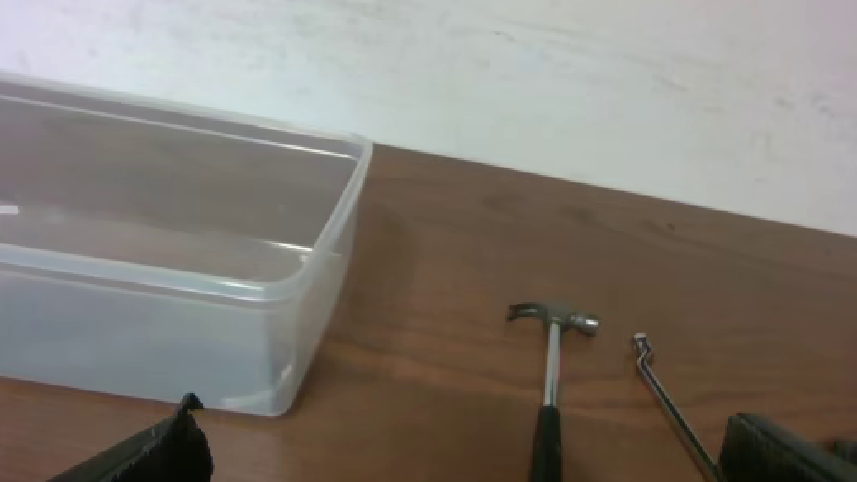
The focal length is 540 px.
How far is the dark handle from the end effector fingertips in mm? Approx. 216 mm.
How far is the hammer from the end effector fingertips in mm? Approx. 315 mm.
